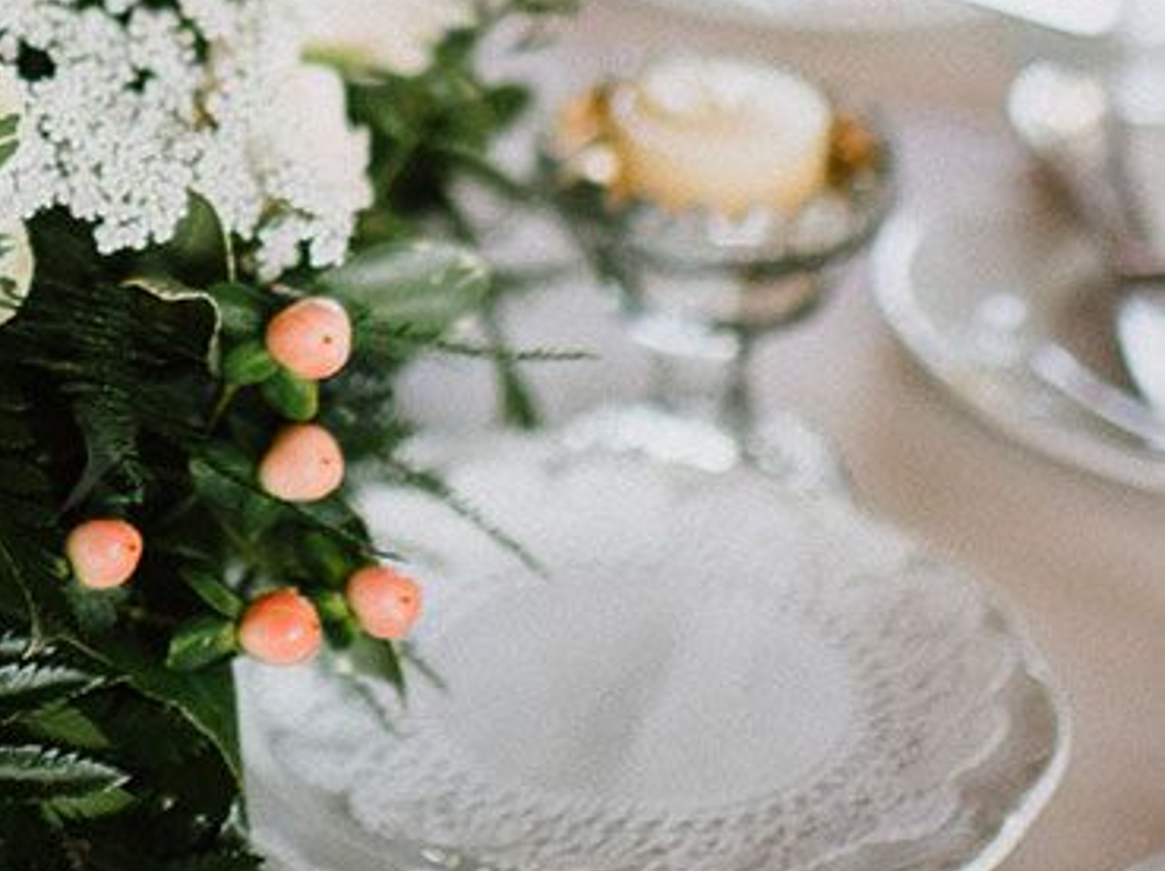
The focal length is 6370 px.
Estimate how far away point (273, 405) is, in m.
1.030
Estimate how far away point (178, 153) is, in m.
1.035
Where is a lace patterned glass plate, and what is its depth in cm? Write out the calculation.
Location: (658, 717)
Edge pixels: (241, 733), (1052, 702)
Apparent span = √((1052 - 241)² + (733 - 702)²) = 812 px
Real span ≈ 13.4 cm
Distance from the camera = focal length · real span / apparent span = 6370 · 13.4 / 812 = 105.1 cm
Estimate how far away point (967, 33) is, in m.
1.329
